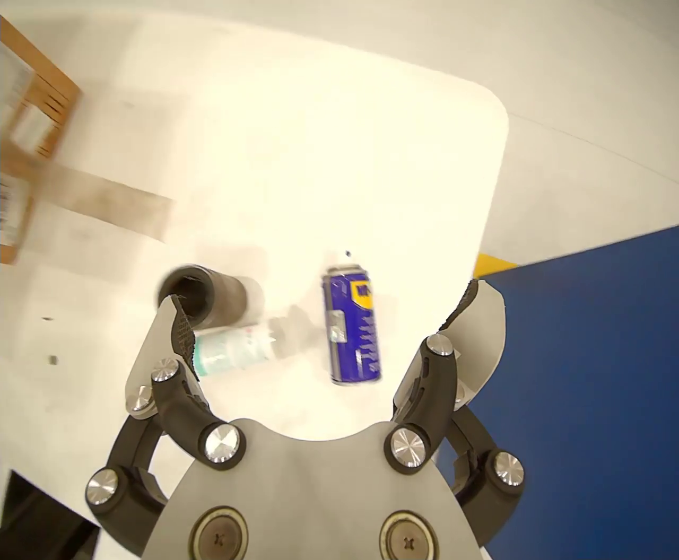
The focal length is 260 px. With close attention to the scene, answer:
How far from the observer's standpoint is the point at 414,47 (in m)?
1.084

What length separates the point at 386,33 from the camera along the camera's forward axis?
1.096 meters

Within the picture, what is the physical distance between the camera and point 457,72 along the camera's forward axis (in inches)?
41.78

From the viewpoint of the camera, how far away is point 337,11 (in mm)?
1116

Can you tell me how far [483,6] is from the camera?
112.0 centimetres
